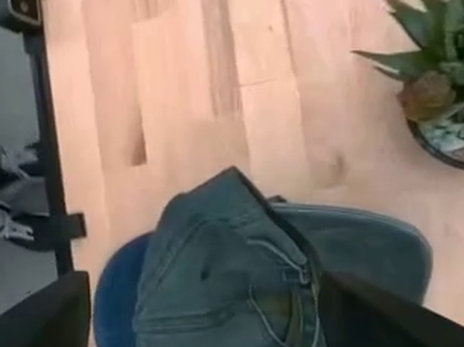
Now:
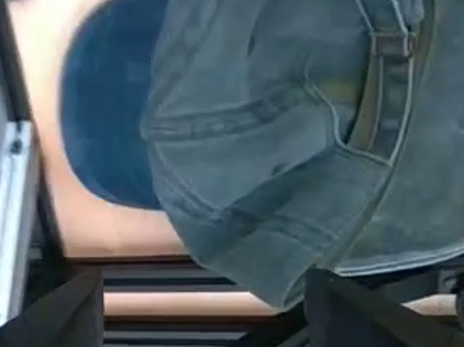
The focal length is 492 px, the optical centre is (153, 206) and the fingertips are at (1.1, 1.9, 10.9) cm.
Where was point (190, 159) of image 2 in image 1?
out of view
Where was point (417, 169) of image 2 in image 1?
out of view
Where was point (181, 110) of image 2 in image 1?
[157, 314]
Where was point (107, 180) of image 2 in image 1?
out of view
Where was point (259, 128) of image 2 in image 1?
[212, 328]
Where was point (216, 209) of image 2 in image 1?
out of view
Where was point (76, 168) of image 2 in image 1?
out of view
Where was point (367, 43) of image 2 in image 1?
[281, 275]
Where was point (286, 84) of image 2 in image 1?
[236, 299]
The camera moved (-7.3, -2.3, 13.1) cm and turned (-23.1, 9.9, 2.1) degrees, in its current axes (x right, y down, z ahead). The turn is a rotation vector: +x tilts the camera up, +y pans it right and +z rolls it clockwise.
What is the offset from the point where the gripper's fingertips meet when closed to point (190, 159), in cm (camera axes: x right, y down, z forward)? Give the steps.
Match in image 1: out of view, so can't triangulate
Depth ≈ 24.5 cm
Right of the camera = (x - centre x) * depth / focal length = (190 - 153) * 24.5 / 492 = 1.8 cm
Down from the camera = (y - centre y) * depth / focal length = (159 - 206) * 24.5 / 492 = -2.3 cm
From the fingertips = (right, down, depth) - fingertips = (1.8, -2.3, 24.5) - (1.1, 1.9, 10.9) = (0.7, -4.2, 13.6) cm
Between the fingers? no
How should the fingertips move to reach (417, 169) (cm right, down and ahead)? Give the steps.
Match in image 1: out of view, so can't triangulate
Depth ≈ 25.8 cm
Right of the camera ≈ 14.0 cm
Down from the camera ≈ -1.9 cm
From the fingertips = (right, down, depth) - fingertips = (14.0, -1.9, 25.8) - (1.1, 1.9, 10.9) = (12.9, -3.8, 14.9) cm
Between the fingers? no
